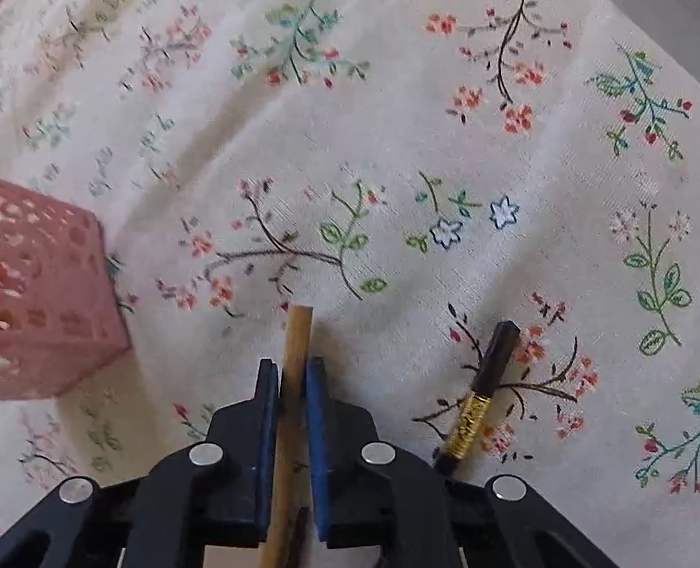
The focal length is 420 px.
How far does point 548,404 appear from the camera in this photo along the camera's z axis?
110 millimetres

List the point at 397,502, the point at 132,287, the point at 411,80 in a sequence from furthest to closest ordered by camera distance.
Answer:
the point at 132,287 > the point at 411,80 > the point at 397,502

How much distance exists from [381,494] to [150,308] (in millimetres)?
114

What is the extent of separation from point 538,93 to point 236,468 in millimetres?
134

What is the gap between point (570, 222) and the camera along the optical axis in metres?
0.112

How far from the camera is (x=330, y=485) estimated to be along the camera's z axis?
0.074 meters

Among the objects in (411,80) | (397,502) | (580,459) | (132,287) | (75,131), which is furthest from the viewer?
(75,131)

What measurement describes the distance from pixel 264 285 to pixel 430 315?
0.054m

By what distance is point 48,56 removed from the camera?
182mm

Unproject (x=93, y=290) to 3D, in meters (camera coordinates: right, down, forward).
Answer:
(-0.099, 0.003, 0.142)

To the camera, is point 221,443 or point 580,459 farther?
point 580,459

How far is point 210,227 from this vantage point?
0.143 meters

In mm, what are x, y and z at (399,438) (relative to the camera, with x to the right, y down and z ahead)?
(16, 46, 120)

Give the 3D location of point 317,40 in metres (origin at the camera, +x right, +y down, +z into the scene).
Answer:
(-0.010, -0.091, 0.138)

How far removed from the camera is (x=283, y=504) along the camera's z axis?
122mm

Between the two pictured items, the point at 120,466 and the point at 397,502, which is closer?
the point at 397,502

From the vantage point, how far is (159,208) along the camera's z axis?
150 millimetres

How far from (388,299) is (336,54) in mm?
89

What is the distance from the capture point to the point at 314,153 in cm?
13.5

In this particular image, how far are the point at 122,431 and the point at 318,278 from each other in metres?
0.105

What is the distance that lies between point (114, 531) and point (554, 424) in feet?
0.376

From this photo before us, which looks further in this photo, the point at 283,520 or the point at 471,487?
the point at 283,520

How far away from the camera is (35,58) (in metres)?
0.185
